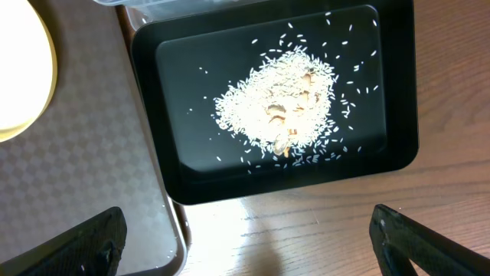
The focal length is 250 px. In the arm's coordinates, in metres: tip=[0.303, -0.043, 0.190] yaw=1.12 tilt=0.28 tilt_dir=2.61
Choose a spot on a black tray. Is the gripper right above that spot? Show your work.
Black tray: at (179, 45)
Where the gripper would land: (239, 140)
Offset right in the image ≈ -0.067 m
Offset up in the image ≈ 0.106 m
Image right, in the arm's axes = (cos(yaw), sin(yaw)) = (cos(1.12), sin(1.12)) = (0.436, 0.900)
Image up, in the arm's axes = (-sin(yaw), cos(yaw)) = (-0.900, 0.436)
Move = offset right × image right + offset up × image up = -0.067 × (0.436, 0.900) + 0.106 × (-0.900, 0.436) = (-0.125, -0.014) m
Goal = tip + move = (0.303, -0.043) + (-0.125, -0.014) = (0.178, -0.057) m
Distance to move = √((-0.125)² + (-0.014)²) = 0.126 m
Lined up (within 0.02 m)? 0.126 ≥ 0.02, so no
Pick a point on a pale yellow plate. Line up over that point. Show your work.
Pale yellow plate: at (27, 54)
Where the gripper would land: (239, 140)
Offset right in the image ≈ -0.234 m
Offset up in the image ≈ 0.095 m
Image right, in the arm's axes = (cos(yaw), sin(yaw)) = (cos(1.12), sin(1.12)) = (0.436, 0.900)
Image up, in the arm's axes = (-sin(yaw), cos(yaw)) = (-0.900, 0.436)
Move = offset right × image right + offset up × image up = -0.234 × (0.436, 0.900) + 0.095 × (-0.900, 0.436) = (-0.188, -0.169) m
Goal = tip + move = (0.303, -0.043) + (-0.188, -0.169) = (0.115, -0.212) m
Distance to move = √((-0.188)² + (-0.169)²) = 0.253 m
Already lined up (within 0.02 m)? 0.253 ≥ 0.02, so no
